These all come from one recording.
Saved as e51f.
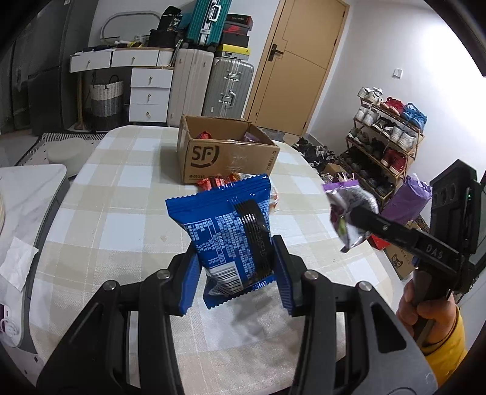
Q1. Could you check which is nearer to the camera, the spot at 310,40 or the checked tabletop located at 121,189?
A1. the checked tabletop located at 121,189

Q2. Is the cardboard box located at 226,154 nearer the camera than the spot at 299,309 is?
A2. no

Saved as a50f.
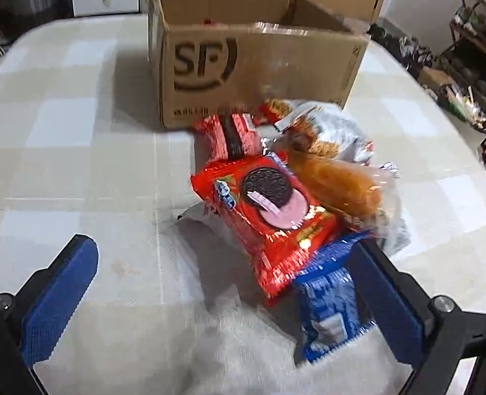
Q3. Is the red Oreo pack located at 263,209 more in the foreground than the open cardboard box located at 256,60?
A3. yes

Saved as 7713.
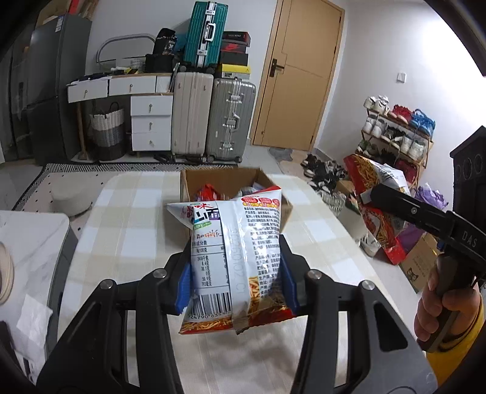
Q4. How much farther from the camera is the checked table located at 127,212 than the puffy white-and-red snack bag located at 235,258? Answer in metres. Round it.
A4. 0.30 m

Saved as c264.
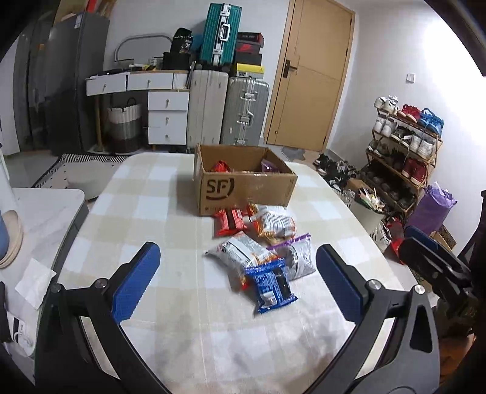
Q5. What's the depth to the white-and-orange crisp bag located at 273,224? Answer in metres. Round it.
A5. 0.36 m

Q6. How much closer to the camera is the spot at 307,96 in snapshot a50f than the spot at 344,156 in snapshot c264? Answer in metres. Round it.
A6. 2.30 m

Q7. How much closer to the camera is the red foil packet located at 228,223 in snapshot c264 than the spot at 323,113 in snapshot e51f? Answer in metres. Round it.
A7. 2.34 m

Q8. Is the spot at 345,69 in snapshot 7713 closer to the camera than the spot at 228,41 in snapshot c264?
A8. no

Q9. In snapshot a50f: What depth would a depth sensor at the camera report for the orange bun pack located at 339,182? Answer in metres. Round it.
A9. 0.23 m

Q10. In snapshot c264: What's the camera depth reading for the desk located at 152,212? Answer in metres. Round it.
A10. 0.39 m

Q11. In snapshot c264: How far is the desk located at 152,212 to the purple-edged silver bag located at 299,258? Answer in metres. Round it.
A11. 0.32 m

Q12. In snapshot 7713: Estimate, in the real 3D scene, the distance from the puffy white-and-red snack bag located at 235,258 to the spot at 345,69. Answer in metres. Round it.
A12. 3.30 m

